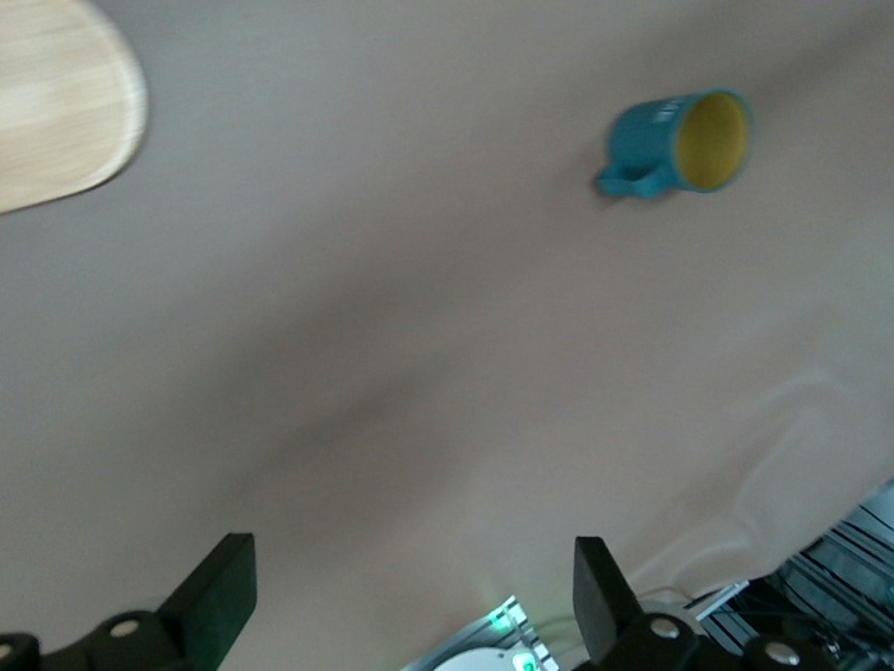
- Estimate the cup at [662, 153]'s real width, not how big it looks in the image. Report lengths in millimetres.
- roughly 73 mm
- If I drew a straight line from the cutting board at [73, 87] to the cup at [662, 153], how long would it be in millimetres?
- roughly 434 mm
